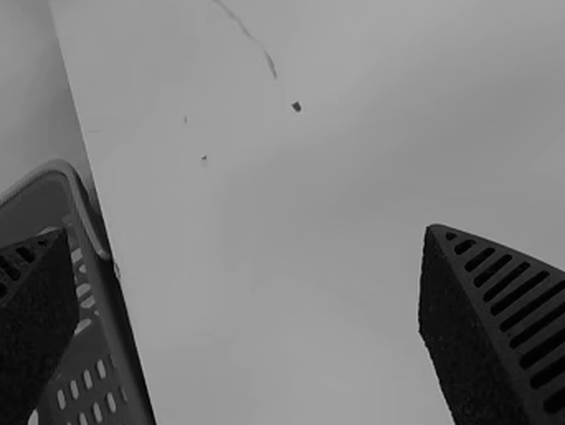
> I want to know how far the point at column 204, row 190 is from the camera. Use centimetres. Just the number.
34.6
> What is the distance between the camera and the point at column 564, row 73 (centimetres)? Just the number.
28.1
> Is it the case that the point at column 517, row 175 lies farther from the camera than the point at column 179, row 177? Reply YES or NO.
NO.
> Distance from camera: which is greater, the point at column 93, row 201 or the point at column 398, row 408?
point at column 93, row 201
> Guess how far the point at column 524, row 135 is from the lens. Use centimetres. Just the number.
27.8
